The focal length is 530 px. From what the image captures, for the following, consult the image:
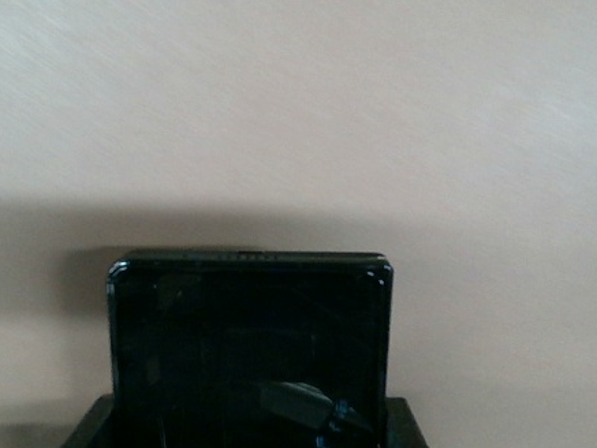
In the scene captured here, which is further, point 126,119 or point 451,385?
point 451,385

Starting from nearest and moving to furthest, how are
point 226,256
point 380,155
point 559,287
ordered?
point 226,256, point 380,155, point 559,287

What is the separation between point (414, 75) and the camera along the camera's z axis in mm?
164

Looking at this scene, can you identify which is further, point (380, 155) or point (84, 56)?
point (380, 155)

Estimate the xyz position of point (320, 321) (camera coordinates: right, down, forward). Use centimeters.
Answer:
(0.5, 2.4, 12.9)

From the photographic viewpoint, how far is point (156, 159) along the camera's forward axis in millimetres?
146

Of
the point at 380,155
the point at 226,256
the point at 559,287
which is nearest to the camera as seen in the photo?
the point at 226,256

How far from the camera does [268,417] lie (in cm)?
13.4

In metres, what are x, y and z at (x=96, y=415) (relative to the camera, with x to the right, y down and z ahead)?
(-0.054, 0.051, 0.140)

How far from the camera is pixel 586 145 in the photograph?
7.20 inches

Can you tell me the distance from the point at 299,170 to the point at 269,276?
4.2cm

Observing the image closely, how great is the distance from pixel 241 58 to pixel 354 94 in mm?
35

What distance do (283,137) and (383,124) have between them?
32 millimetres

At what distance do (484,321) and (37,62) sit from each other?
0.159m

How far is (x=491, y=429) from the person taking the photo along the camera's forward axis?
190 millimetres

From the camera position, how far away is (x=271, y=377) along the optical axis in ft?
0.431

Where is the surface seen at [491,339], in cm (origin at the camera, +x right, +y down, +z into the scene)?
(6.6, 4.0, 18.4)

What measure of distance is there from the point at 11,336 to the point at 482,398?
0.153m

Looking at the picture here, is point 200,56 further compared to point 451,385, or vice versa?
point 451,385

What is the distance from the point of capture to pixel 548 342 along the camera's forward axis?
0.190 meters

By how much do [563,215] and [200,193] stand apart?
124mm

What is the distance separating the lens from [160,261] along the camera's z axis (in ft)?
0.413

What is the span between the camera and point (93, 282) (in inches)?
5.76
